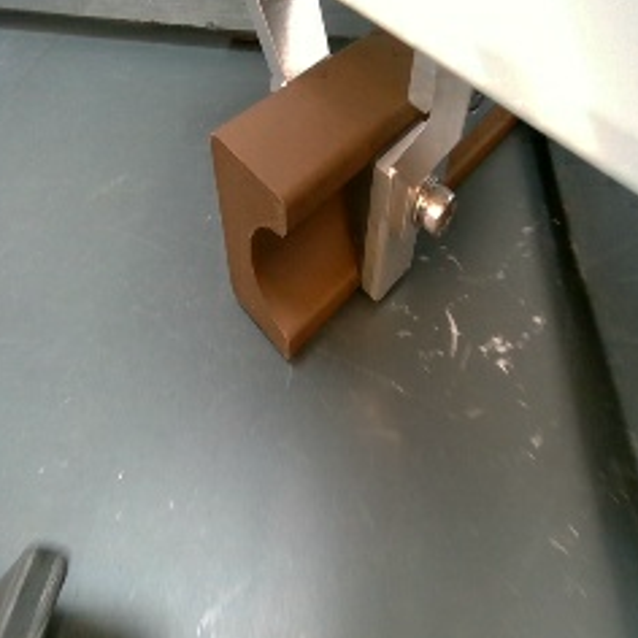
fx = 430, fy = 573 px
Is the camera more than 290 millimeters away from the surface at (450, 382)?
no

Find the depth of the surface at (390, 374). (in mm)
about 129 millimeters

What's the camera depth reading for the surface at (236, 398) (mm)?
about 125 millimeters

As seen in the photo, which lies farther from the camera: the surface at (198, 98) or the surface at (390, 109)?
the surface at (198, 98)

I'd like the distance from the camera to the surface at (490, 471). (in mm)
about 114 millimeters

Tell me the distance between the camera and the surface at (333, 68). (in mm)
about 119 millimeters

